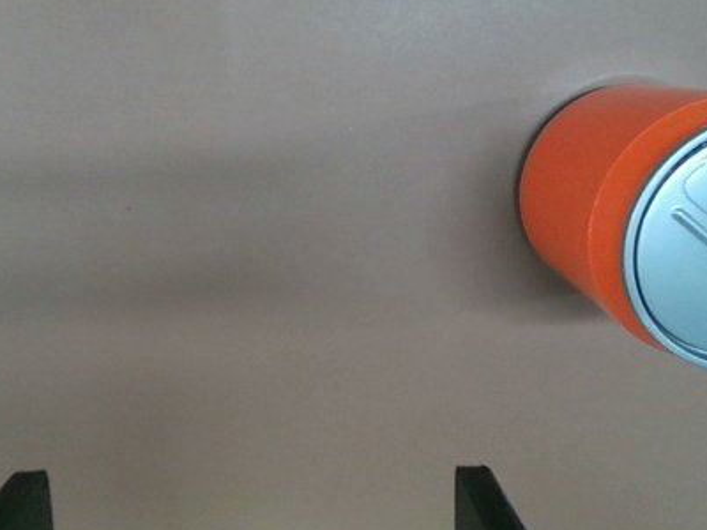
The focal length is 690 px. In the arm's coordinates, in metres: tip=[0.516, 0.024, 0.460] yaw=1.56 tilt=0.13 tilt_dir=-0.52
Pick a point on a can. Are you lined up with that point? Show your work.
Can: pixel (697, 209)
Going straight down, the gripper lands at: (314, 178)
Gap right in the picture ≈ 0.238 m
Gap up in the picture ≈ 0.011 m (measured parallel to the ground, though from here the point appears below the landing spot)
Picture right, in the arm's axes = (cos(yaw), sin(yaw)) = (cos(1.56), sin(1.56)) = (0.011, 1.000)
Picture up, in the arm's axes = (-sin(yaw), cos(yaw)) = (-1.000, 0.011)
Move = gap right * picture right + gap up * picture up = 0.238 * (0.011, 1.000) + 0.011 * (-1.000, 0.011) = (-0.008, 0.238) m
Target = tip + move = (0.516, 0.024) + (-0.008, 0.238) = (0.508, 0.262) m
Length of the move = sqrt((-0.008)^2 + 0.238^2) = 0.238 m
Lined up (within 0.02 m)? 0.238 >= 0.02, so no
